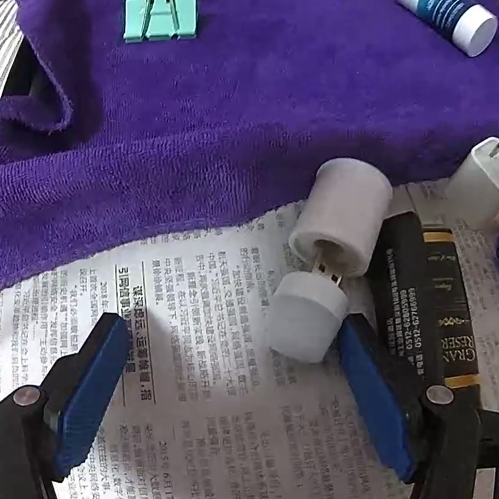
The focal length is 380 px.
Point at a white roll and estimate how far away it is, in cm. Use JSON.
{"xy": [348, 203], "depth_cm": 11.7}
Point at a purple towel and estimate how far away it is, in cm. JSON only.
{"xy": [306, 67], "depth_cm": 18.5}
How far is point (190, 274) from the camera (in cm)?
13.3
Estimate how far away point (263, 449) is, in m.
0.10
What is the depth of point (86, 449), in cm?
7.3
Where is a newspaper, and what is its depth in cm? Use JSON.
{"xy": [231, 471], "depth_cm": 9.7}
